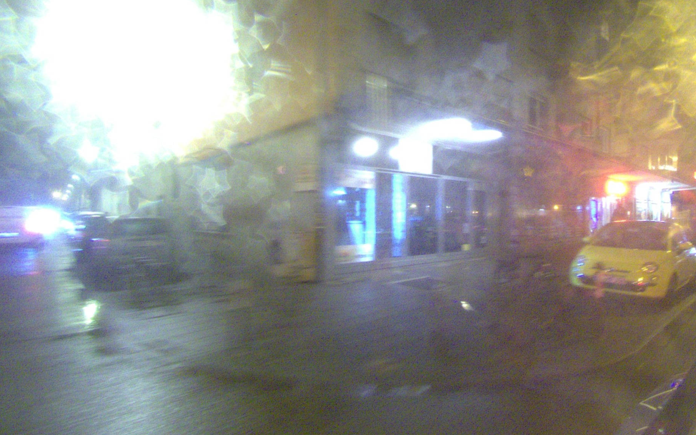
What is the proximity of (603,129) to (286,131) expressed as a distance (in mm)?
17042

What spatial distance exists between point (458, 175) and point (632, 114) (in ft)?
47.6

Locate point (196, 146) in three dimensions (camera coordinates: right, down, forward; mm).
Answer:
(-5753, -2574, 14288)

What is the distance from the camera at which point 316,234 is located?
840 cm

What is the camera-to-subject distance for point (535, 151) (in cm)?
1290

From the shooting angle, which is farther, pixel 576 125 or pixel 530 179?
pixel 576 125

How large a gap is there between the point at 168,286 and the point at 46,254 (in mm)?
10822

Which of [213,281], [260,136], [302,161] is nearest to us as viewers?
[213,281]

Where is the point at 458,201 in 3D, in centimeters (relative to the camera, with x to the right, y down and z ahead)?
(408, -55, 1387)

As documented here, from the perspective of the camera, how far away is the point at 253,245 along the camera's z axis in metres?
10.8

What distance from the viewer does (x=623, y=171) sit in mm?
19193

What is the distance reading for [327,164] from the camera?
823 cm

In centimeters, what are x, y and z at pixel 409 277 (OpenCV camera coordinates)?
(140, 131, 861)

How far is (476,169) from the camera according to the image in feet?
39.4

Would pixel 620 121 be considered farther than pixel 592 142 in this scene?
Yes

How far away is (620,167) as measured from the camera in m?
17.7

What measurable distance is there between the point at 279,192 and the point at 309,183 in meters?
1.36

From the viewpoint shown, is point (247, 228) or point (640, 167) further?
point (640, 167)

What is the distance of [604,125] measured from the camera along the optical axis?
18.9 m

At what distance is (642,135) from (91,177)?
5722 cm

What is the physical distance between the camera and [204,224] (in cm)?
1377

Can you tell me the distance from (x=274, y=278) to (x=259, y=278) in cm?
44

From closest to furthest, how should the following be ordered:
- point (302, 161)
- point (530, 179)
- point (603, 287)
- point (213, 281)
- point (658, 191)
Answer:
point (603, 287), point (213, 281), point (302, 161), point (530, 179), point (658, 191)
